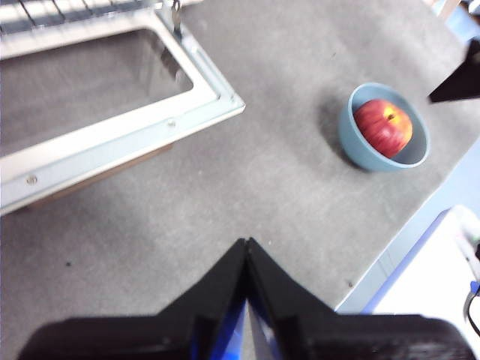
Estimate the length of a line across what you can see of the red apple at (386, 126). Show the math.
Actual size ~ 7.3 cm
Edge pixels: (363, 104), (405, 145)
Apparent size = sqrt((405 - 363)**2 + (145 - 104)**2) = 59 px
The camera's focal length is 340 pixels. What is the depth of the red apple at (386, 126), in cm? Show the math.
Depth = focal length * actual size / apparent size = 340 * 7.3 / 59 = 42.1 cm
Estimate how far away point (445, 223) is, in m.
0.463
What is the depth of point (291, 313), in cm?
7.8
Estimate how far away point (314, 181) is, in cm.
41.1
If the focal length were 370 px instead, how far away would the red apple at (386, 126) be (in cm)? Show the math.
Depth = focal length * actual size / apparent size = 370 * 7.3 / 59 = 45.8 cm
